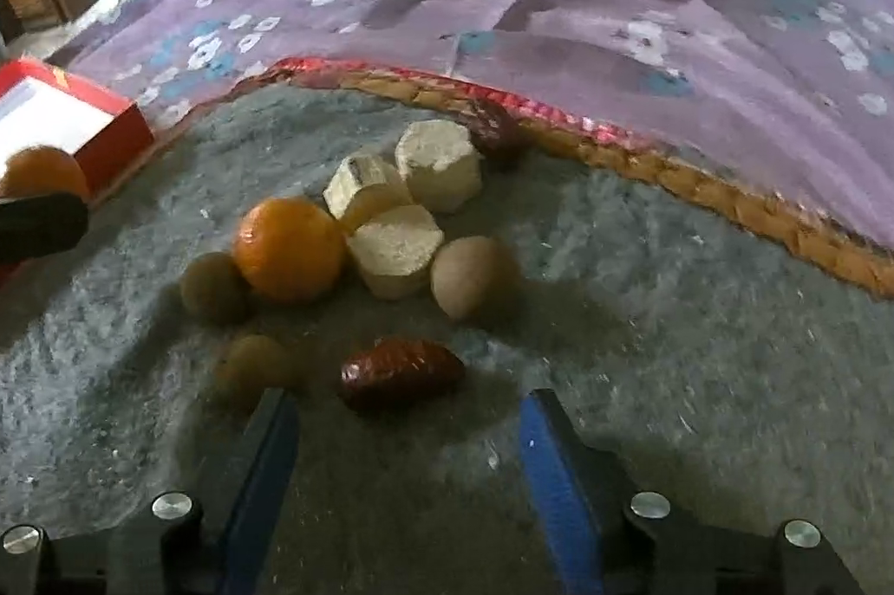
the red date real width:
18 millimeters.
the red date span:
31 millimeters.
